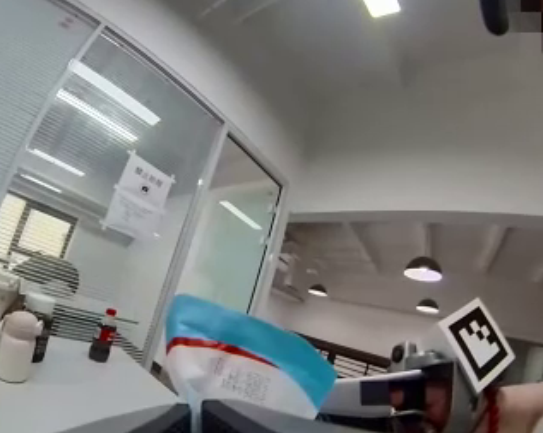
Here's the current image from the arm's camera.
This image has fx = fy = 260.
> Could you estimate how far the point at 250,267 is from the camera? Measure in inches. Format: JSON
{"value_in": 88.8}
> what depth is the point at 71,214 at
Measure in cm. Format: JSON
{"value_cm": 103.2}
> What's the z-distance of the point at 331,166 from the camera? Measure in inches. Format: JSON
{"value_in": 105.6}
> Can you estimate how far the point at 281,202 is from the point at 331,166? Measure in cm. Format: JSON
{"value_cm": 61.4}
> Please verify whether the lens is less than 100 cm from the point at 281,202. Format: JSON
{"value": false}
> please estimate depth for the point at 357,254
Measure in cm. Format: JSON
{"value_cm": 540.6}
